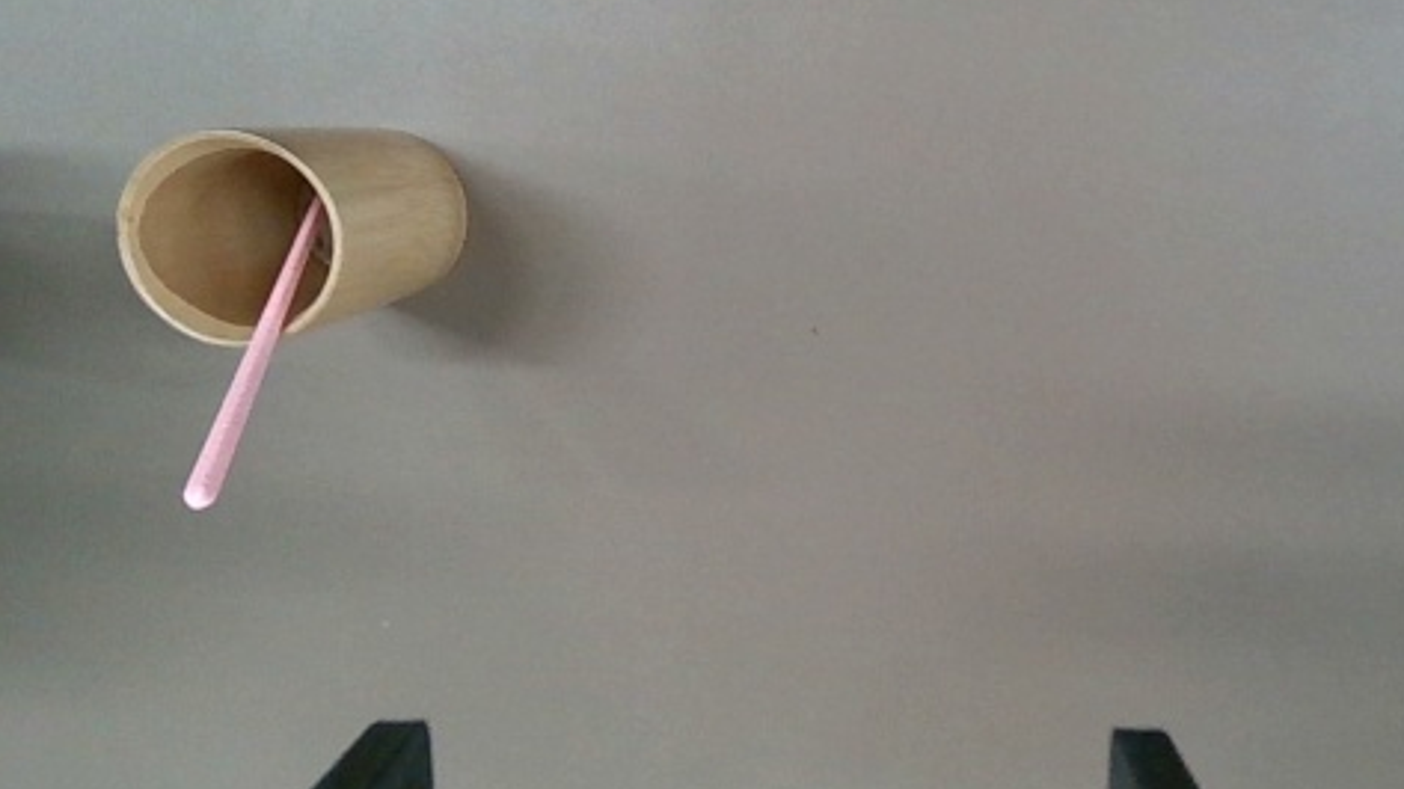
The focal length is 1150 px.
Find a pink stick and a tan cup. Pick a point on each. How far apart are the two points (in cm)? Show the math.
Pink stick: at (221, 443), depth ≈ 36.4 cm
Tan cup: at (215, 200), depth ≈ 46.1 cm
Offset across the image ≈ 10.6 cm
Depth offset = 46.1 − 36.4 = 9.7 cm
Straight-line distance = √(offset across the image² + depth offset²) = √(10.6² + 9.7²) = 14.4 cm
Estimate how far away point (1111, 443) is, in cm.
54.5
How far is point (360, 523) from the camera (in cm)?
56.6
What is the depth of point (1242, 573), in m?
0.555
